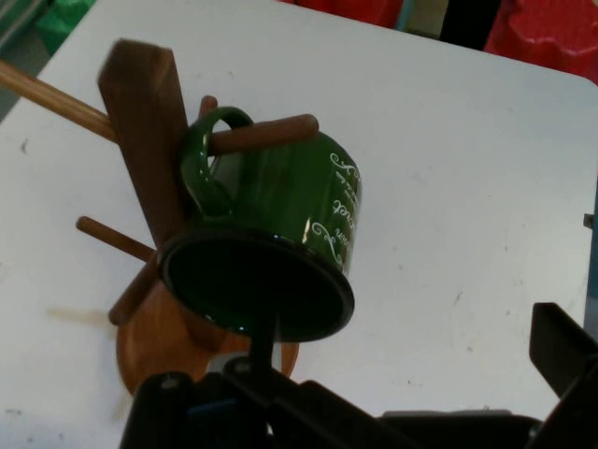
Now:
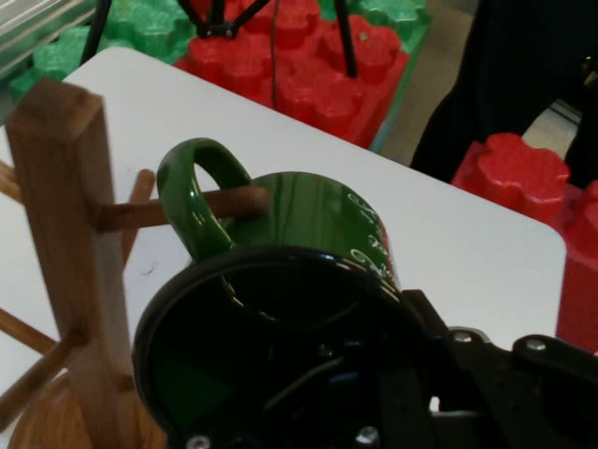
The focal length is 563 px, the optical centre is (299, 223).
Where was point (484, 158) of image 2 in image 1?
[515, 17]
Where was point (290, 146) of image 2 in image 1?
[315, 40]
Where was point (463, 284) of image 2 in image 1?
[502, 150]
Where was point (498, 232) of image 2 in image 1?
[533, 93]
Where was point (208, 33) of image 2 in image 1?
out of view
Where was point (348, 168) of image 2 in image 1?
[375, 53]
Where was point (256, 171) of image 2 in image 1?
[286, 72]
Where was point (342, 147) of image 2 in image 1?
[367, 31]
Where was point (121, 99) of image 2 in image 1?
[146, 21]
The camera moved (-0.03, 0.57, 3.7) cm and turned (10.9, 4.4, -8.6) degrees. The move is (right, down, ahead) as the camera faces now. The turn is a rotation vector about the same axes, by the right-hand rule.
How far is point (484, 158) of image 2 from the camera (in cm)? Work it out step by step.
Match in image 1: (515, 17)
Lens distortion: small
With the camera's turn undone = (515, 17) rotated by (-10.9, -4.4, 8.6) degrees = (477, 164)
Disparity in x = 477 - 484 = -7 px, too small to triangulate
Depth by eye ≈ 77.7 cm
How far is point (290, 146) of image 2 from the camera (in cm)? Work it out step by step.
Match in image 1: (315, 40)
Lens distortion: small
With the camera's turn undone = (315, 40) rotated by (-10.9, -4.4, 8.6) degrees = (290, 154)
Disparity in y = 154 - 146 = 8 px, too small to triangulate
Depth by eye ≈ 66.1 cm
